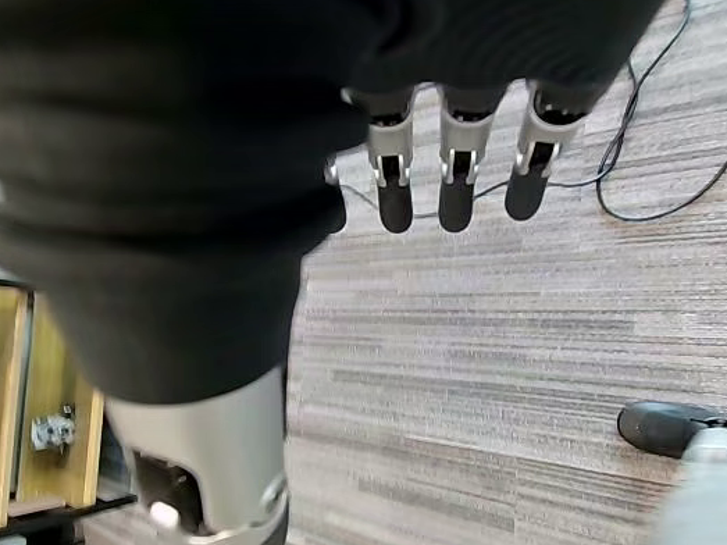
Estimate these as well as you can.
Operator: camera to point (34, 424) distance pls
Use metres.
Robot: Looks like 1.050 m.
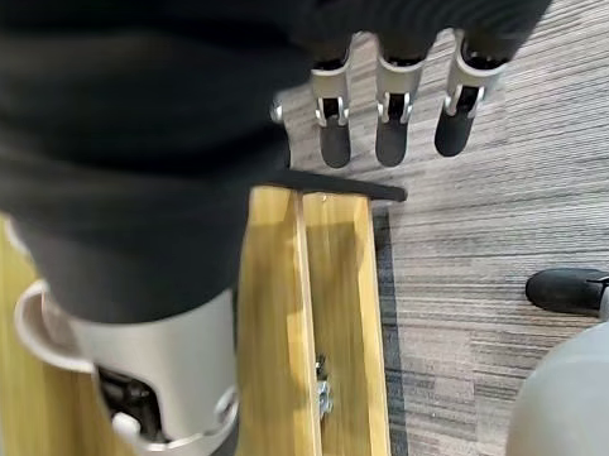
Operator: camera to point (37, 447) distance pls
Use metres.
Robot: Looks like 0.433 m.
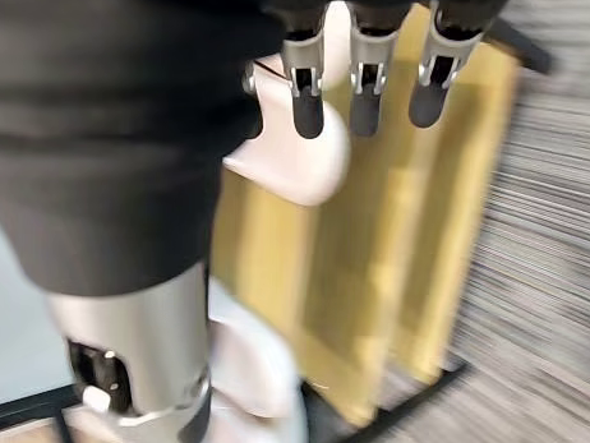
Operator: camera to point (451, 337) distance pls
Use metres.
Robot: Looks like 0.742 m.
